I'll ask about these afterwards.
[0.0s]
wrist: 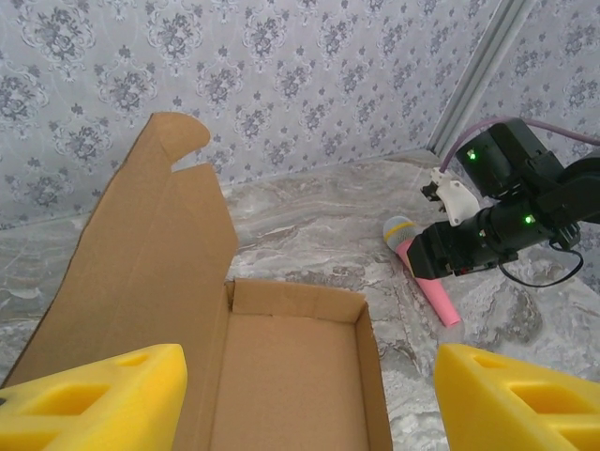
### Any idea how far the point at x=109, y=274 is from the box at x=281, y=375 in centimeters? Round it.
26

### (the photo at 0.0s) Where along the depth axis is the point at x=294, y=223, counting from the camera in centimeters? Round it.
58

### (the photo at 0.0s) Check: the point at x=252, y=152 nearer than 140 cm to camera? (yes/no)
Yes

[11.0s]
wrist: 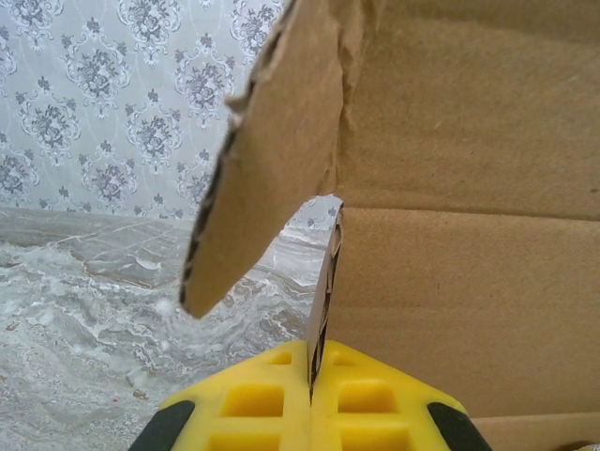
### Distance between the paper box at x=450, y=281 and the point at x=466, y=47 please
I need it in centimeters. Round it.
6

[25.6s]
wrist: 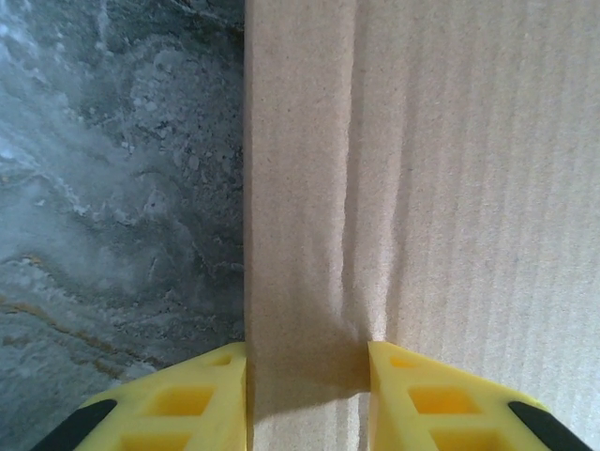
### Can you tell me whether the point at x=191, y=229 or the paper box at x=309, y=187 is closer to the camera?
paper box at x=309, y=187

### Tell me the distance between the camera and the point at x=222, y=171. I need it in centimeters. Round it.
12

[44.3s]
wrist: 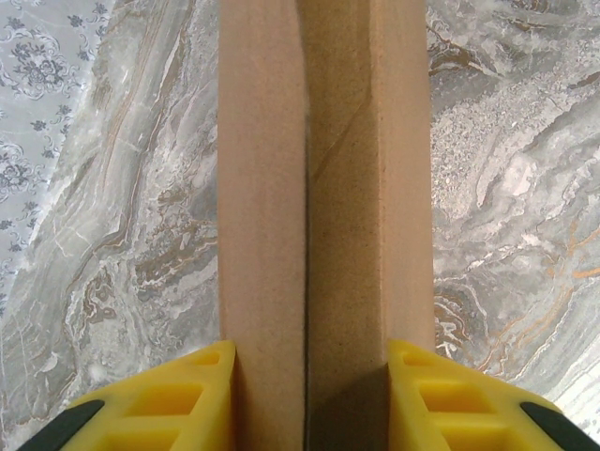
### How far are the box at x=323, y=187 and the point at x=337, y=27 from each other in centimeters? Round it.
4

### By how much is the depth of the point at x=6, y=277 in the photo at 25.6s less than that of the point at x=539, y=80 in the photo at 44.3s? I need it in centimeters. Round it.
14

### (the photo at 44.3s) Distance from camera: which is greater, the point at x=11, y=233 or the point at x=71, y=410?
point at x=11, y=233

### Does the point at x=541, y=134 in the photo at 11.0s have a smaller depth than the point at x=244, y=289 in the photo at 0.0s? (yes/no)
Yes

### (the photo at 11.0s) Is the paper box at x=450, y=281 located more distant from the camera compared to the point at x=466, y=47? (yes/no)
Yes

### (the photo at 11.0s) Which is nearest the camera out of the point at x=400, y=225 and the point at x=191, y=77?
point at x=400, y=225

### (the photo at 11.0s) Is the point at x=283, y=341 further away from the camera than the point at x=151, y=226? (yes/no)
No

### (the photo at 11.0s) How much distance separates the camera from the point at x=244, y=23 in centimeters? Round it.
40

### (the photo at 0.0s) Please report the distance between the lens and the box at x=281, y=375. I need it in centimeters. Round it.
41

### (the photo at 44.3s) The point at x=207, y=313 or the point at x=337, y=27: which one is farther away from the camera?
point at x=207, y=313

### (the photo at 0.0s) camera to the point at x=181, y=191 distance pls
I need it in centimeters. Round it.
31

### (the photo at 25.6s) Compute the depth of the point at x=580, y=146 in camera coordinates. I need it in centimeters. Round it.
11

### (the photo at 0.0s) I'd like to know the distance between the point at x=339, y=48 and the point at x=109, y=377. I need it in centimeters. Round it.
57

